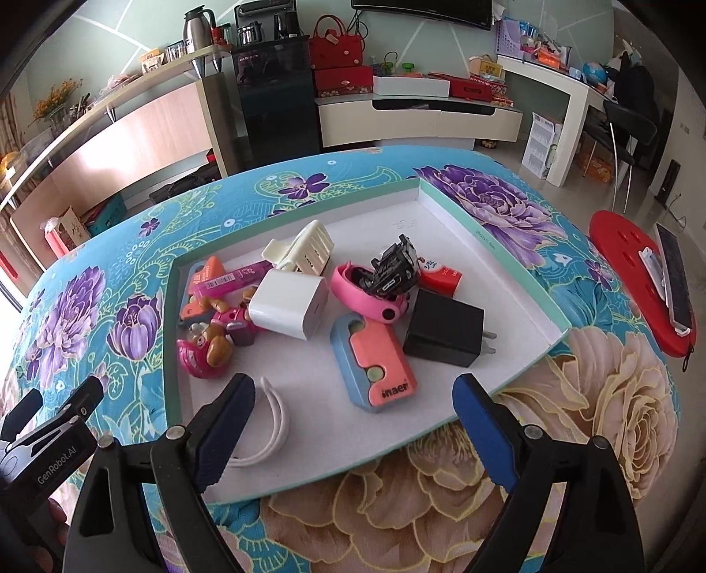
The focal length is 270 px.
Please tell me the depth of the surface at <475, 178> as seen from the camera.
33.4cm, roughly.
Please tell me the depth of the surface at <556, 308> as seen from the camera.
16.9cm, roughly.
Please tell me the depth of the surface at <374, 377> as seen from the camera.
16.2cm, roughly.
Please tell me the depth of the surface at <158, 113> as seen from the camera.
81.6cm, roughly.
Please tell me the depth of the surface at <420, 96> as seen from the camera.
107.1cm, roughly.
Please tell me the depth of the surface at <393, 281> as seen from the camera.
16.0cm, roughly.
